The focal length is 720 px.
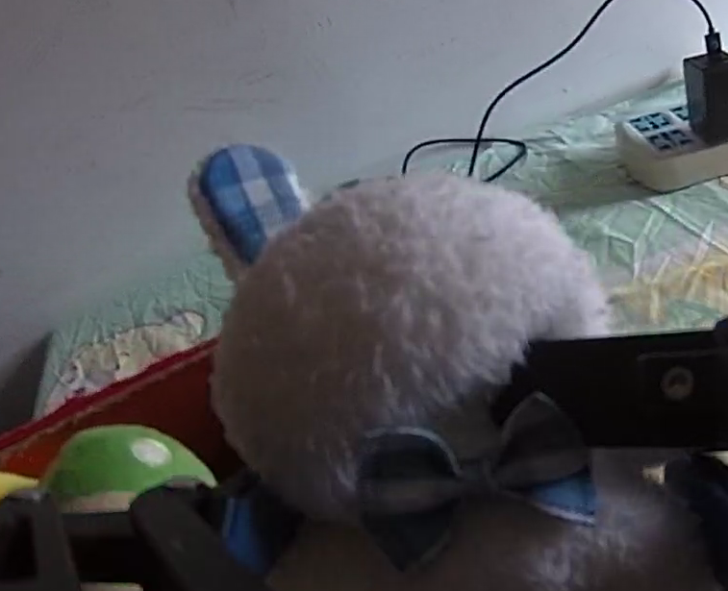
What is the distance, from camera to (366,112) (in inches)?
25.20

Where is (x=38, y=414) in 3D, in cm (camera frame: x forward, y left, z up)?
(54.9, 27.4, -9.8)

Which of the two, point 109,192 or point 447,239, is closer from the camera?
point 447,239

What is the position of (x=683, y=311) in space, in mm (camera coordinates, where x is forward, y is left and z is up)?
(418, -199, -11)

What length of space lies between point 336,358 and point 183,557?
0.04 meters

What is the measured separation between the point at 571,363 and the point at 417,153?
584 millimetres

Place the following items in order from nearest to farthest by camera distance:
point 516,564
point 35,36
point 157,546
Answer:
point 157,546 < point 516,564 < point 35,36

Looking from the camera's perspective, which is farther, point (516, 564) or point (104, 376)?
point (104, 376)

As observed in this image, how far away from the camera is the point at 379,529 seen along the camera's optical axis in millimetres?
110

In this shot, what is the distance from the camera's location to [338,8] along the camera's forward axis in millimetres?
586

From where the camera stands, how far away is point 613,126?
2.117ft

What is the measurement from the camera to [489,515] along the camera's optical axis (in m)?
0.11

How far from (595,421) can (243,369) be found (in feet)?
0.19

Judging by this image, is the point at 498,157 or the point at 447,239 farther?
the point at 498,157

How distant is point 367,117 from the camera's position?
0.64 metres

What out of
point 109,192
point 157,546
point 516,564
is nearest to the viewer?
point 157,546

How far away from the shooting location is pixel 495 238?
0.11 metres

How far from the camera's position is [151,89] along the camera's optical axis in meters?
0.58

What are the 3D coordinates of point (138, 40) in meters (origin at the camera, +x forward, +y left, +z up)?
(0.558, 0.198, 0.209)

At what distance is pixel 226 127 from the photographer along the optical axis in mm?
614

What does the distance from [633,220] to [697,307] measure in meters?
0.12

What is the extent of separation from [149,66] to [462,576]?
55.8 cm

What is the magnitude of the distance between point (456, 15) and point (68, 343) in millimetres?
459
